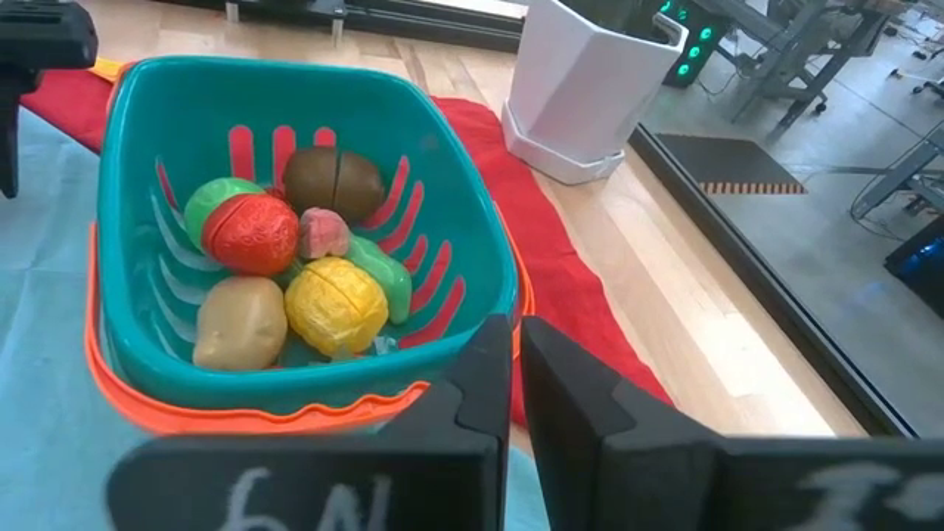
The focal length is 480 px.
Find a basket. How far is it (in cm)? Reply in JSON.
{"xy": [201, 127], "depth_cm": 28.9}
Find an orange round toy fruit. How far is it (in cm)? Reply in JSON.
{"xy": [251, 227], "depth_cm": 23.9}
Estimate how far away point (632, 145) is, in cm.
55.9
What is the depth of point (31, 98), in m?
0.331
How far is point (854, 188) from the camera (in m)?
3.274
